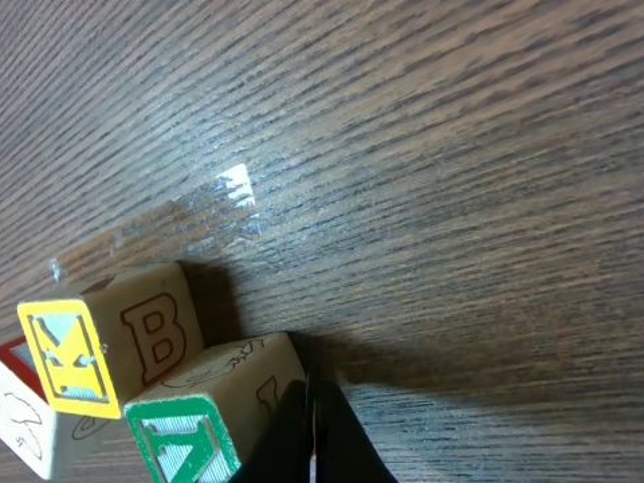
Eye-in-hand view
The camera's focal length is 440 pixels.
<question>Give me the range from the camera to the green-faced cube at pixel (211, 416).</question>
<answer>Approx. 0.086 m.</answer>
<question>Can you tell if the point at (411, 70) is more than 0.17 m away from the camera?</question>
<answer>No.</answer>
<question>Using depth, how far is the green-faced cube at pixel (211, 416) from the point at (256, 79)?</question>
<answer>Approx. 0.072 m.</answer>
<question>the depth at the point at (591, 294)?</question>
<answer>Approx. 0.077 m.</answer>
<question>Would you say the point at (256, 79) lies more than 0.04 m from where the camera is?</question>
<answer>Yes.</answer>
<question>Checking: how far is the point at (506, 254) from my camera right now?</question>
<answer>Approx. 0.082 m.</answer>
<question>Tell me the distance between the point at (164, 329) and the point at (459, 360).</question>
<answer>Approx. 0.071 m.</answer>
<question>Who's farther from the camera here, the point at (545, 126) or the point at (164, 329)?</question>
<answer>The point at (164, 329).</answer>
